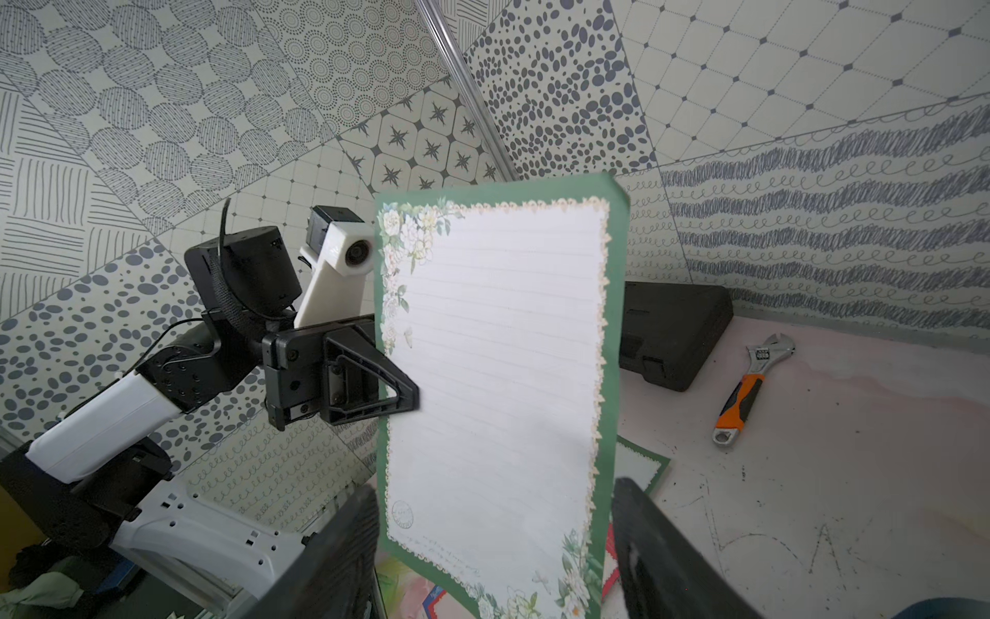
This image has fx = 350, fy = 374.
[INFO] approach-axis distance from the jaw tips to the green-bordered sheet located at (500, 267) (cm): 10.8
